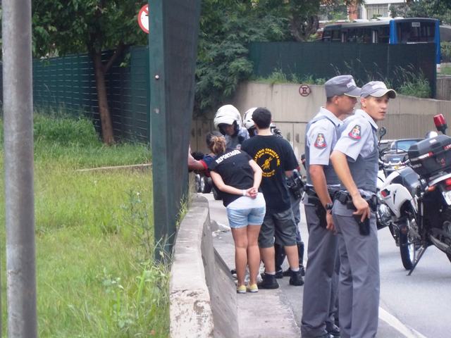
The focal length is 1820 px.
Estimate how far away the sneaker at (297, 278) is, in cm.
1790.0
